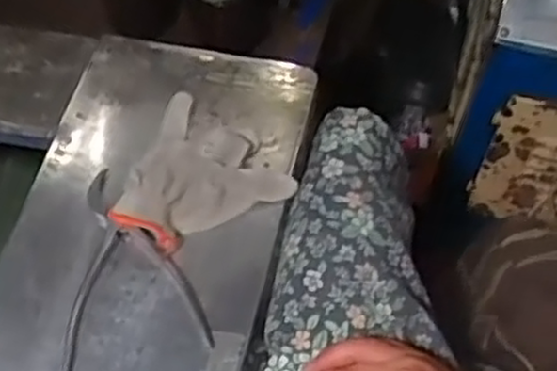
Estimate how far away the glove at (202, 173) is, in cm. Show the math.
Edge pixels: (161, 122), (293, 195)
Actual span ≈ 13.3 cm
Span in pixels = sqrt((293 - 161)^2 + (195 - 122)^2) = 151 px
Focal length ≈ 760 px
Distance from the camera = focal length * actual span / span in pixels = 760 * 13.3 / 151 = 66.9 cm
